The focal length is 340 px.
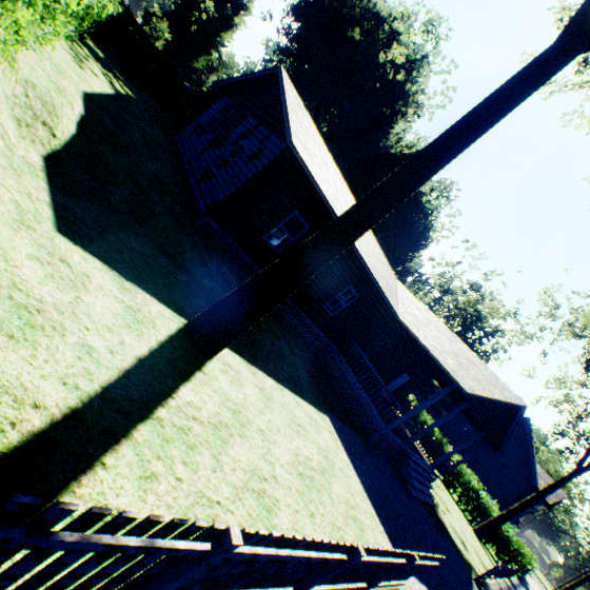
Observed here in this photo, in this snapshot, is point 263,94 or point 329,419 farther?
point 263,94

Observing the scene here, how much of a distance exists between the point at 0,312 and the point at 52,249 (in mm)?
1678

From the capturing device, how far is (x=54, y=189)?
589 cm

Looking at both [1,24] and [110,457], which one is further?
[1,24]

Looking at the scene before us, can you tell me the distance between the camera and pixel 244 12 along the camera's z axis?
60380 mm

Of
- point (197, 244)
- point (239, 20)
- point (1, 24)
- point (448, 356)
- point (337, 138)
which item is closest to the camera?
point (1, 24)

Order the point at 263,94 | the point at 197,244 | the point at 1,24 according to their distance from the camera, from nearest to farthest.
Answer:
the point at 1,24, the point at 197,244, the point at 263,94

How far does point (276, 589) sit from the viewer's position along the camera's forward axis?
161 inches

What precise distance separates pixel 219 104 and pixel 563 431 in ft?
114

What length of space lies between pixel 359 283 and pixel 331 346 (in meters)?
3.99

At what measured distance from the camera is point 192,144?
15.9m

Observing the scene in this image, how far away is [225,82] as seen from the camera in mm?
17024

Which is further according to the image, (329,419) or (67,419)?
(329,419)

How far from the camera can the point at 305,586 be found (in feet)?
14.2

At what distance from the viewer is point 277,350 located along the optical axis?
1203 centimetres

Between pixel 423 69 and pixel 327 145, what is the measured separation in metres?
16.4

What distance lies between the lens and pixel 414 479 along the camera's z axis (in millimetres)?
16790

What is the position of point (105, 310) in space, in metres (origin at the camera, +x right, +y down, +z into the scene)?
(-2.89, 0.23, 5.03)

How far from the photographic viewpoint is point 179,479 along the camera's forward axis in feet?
13.9

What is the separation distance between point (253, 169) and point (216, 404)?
7.80 metres

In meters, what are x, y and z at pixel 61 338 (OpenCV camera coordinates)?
(-2.82, 0.52, 3.96)

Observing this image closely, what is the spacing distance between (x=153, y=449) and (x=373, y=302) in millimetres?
14057

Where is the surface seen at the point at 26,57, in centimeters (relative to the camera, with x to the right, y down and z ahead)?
(-551, -489, 646)
